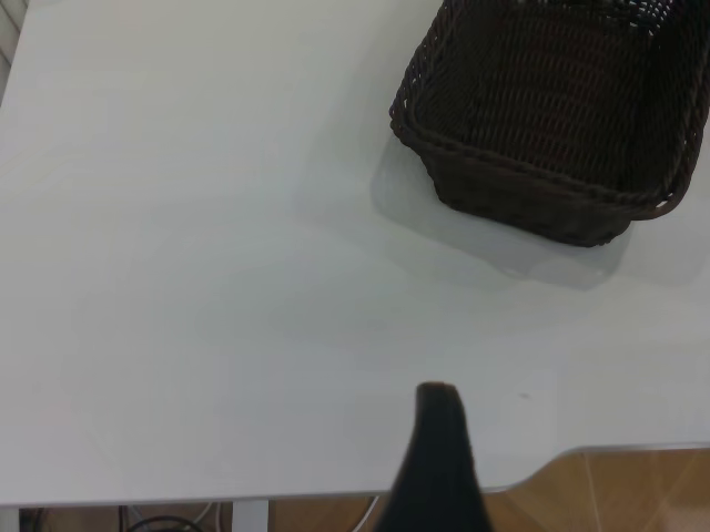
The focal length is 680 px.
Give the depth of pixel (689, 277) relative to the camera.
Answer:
Approximately 0.525 m.
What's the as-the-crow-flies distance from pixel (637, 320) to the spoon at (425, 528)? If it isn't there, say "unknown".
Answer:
unknown
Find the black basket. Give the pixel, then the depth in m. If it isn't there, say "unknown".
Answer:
(555, 123), 0.579 m
